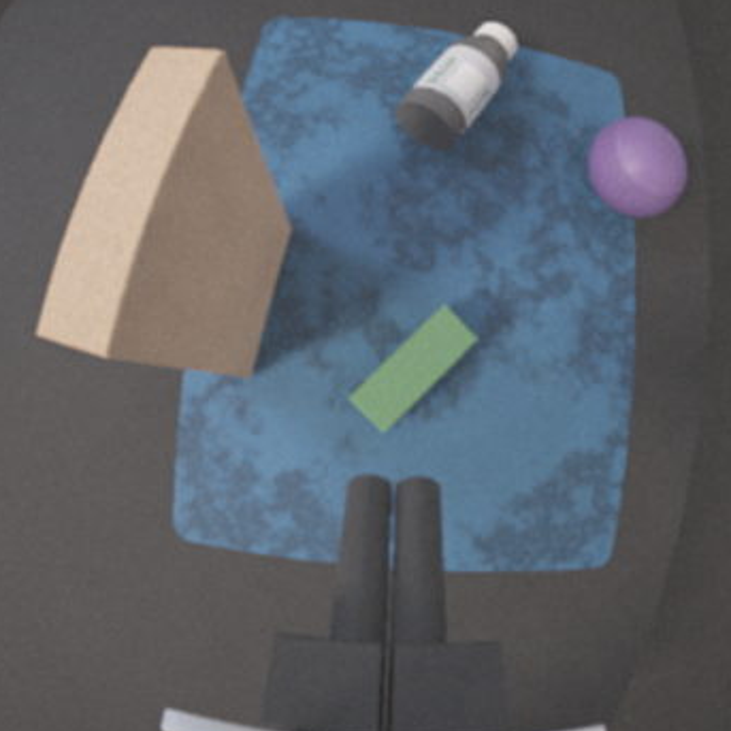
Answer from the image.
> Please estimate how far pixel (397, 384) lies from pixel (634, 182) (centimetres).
18.2 centimetres
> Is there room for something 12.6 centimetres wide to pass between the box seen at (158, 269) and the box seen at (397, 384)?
No
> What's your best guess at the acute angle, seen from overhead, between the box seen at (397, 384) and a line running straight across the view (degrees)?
44 degrees
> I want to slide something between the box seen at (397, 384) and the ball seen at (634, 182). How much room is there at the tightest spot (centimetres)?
12.8 centimetres
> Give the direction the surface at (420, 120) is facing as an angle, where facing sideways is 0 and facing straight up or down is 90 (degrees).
0 degrees
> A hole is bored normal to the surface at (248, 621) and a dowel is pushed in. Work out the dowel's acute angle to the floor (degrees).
90 degrees
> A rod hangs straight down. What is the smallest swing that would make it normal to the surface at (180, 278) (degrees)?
90 degrees
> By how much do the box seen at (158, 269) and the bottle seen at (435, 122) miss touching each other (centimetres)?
9.6 centimetres
